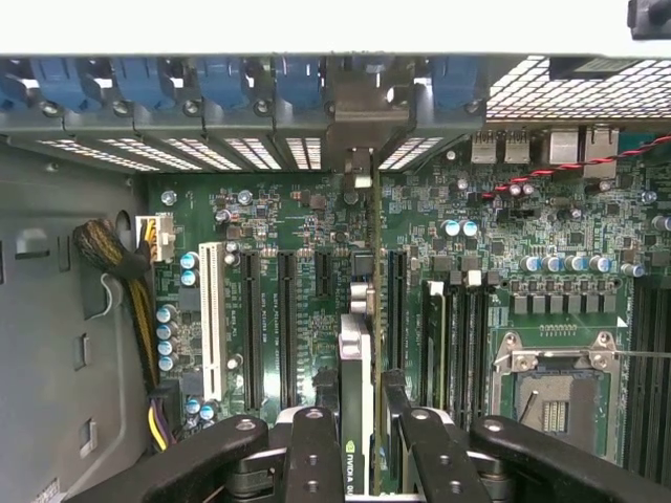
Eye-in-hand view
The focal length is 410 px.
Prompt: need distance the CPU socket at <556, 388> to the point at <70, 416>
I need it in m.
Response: Just about 0.250 meters.

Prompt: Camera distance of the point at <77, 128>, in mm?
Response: Looks like 119 millimeters.

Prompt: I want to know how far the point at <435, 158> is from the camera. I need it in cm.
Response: 23.0 centimeters from the camera.

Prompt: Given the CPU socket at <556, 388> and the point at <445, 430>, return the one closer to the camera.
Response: Going with the point at <445, 430>.

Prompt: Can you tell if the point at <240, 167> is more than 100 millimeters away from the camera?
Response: Yes.

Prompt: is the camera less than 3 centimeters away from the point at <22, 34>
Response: No.

